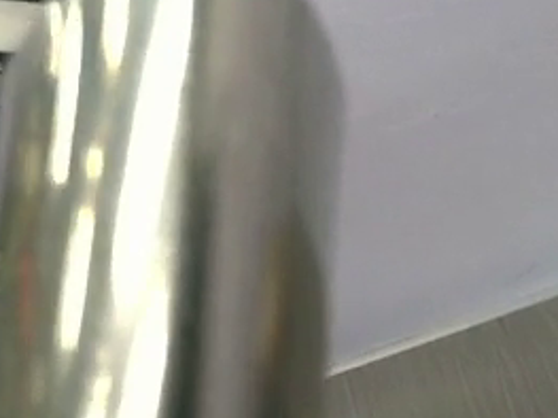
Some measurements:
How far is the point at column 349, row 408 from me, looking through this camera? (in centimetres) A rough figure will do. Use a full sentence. The point at column 349, row 408 is at a depth of 72 centimetres.
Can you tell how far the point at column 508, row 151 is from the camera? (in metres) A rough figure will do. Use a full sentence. Relative to the camera, the point at column 508, row 151 sits at a depth of 0.75 metres.
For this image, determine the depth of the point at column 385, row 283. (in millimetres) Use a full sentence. The estimated depth of the point at column 385, row 283 from the camera is 814 millimetres.
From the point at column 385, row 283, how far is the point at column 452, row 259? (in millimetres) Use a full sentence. The point at column 385, row 283 and the point at column 452, row 259 sit about 66 millimetres from each other.
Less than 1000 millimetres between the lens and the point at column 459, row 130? Yes
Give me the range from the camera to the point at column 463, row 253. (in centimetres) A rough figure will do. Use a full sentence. From the viewpoint of this photo, the point at column 463, row 253 is 80 centimetres away.
